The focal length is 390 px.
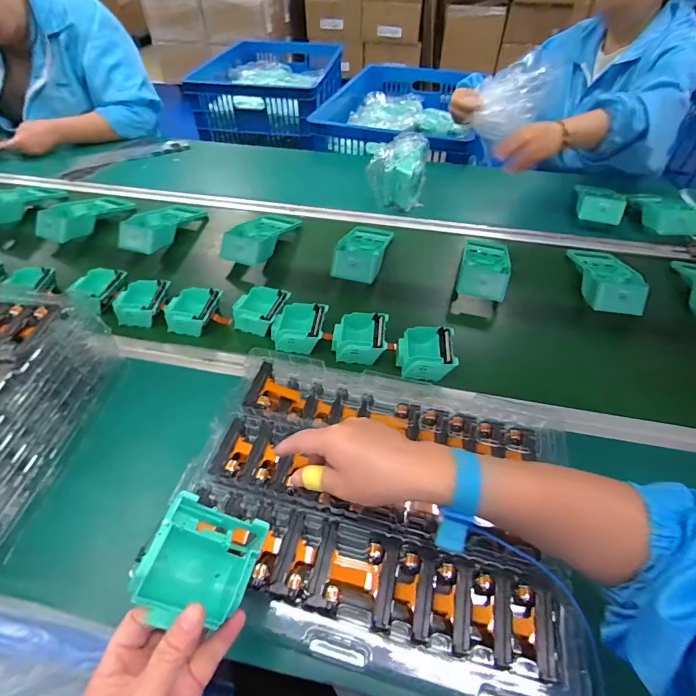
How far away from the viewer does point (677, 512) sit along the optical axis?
281 millimetres

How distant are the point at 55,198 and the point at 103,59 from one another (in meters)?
0.47

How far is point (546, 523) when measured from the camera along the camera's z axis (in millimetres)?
306

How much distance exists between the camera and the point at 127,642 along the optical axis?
0.27 m

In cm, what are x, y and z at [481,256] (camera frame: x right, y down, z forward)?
(26.0, -17.8, 76.6)

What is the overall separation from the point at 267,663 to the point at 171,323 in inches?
18.14

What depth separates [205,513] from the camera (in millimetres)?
295

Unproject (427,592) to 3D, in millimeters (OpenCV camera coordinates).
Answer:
(69, 212, 342)

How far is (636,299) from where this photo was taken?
2.191ft

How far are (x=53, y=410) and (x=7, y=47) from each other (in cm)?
124.2

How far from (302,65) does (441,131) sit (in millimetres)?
987

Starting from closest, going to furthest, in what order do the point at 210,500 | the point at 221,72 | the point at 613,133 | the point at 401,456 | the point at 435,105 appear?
the point at 401,456
the point at 210,500
the point at 613,133
the point at 435,105
the point at 221,72

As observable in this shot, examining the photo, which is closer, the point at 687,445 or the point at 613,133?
the point at 687,445

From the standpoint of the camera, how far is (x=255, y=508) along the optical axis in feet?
1.26

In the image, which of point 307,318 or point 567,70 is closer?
point 307,318

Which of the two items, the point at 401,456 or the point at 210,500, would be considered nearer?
the point at 401,456

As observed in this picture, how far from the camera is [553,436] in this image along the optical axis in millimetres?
461

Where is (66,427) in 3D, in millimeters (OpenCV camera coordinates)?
(-348, 98, 487)

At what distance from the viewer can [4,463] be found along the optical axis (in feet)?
1.34

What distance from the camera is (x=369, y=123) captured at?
1.45 metres

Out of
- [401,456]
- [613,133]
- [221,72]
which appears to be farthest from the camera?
[221,72]

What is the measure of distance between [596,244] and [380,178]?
0.47m

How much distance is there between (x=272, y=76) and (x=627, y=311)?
192.4 centimetres
